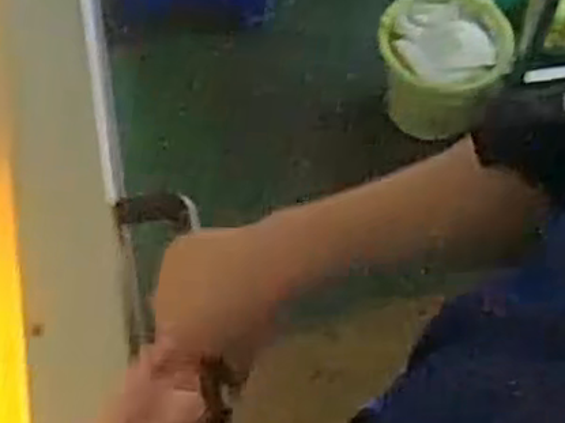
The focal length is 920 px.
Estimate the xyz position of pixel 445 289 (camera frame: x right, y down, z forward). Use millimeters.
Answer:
(99, 47, 555)

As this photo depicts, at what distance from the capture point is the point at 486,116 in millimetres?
1927

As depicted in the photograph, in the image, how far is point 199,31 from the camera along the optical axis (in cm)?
222.7

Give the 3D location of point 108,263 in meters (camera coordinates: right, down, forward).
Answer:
(-0.188, 0.056, 0.994)

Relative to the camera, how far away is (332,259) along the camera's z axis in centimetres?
55.9

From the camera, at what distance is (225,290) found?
56.1 cm

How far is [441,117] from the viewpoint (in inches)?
76.03

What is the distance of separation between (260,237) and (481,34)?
138.5cm

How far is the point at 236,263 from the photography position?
0.561m

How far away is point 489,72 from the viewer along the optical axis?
6.045ft

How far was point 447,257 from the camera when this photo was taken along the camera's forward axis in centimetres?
54.9

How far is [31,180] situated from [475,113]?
1.193 m

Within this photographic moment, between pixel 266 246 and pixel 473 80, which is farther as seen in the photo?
pixel 473 80

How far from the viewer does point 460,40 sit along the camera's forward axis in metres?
1.848

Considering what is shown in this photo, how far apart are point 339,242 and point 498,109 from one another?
1423mm

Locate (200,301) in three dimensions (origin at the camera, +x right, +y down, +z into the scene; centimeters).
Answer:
(-5.0, 5.5, 56.4)

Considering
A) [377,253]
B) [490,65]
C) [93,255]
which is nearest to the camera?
[377,253]

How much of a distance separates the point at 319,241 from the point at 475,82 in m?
1.374

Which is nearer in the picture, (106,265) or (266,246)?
(266,246)

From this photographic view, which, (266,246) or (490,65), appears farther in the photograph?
(490,65)

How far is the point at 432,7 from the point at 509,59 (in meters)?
0.188

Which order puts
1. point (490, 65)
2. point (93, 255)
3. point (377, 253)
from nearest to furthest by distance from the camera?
point (377, 253) < point (93, 255) < point (490, 65)

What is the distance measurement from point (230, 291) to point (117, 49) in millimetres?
1676
